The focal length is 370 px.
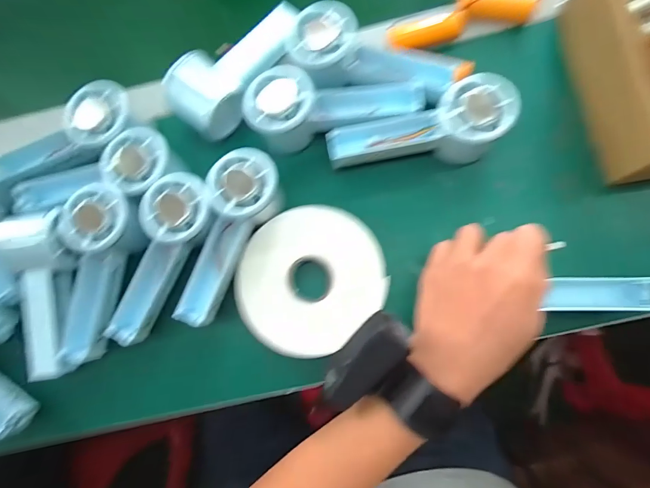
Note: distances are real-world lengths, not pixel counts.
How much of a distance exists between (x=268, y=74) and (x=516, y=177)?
25.6cm

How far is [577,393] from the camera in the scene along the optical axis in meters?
0.893

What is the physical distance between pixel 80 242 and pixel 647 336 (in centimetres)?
106.6

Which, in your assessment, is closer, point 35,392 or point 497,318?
point 497,318

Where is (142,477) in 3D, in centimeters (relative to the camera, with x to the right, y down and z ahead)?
(-51.5, 65.6, 102.7)

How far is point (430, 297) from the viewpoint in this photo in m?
0.274

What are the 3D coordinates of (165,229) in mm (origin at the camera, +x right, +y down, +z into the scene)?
(-134, -12, 309)

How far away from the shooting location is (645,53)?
0.284 meters

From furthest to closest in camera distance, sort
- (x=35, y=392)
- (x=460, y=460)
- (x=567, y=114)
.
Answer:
(x=460, y=460) → (x=567, y=114) → (x=35, y=392)

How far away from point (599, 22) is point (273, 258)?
1.126ft

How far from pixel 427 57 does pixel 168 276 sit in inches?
12.46

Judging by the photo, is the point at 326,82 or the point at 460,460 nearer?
the point at 326,82

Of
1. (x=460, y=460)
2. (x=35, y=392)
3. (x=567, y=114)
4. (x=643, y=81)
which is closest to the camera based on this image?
(x=643, y=81)

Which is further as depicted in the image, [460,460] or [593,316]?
[460,460]

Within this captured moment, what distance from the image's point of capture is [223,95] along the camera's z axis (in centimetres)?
33.8

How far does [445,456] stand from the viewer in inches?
16.01

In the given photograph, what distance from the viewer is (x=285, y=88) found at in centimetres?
32.3

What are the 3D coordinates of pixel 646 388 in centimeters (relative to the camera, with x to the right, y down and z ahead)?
(70.1, 31.5, 81.4)

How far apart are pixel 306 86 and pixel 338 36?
0.178 feet

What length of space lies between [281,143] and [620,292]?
322 mm

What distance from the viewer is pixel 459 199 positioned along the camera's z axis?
1.219ft

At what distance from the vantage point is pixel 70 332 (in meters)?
0.325

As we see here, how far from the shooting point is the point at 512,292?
24.1 centimetres
